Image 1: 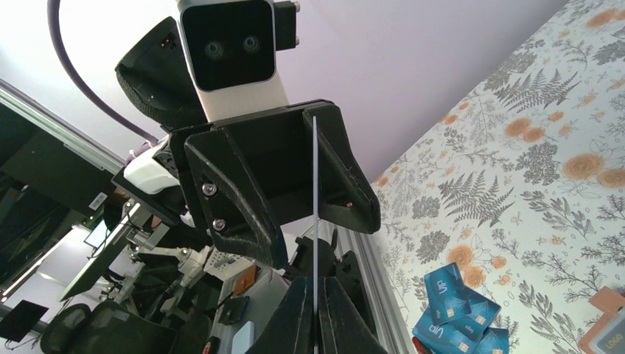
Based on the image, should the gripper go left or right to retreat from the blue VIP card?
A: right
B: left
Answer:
B: left
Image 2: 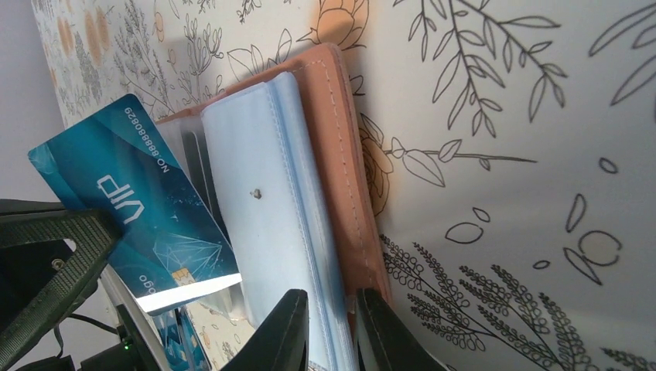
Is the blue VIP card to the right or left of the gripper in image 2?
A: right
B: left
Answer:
B: left
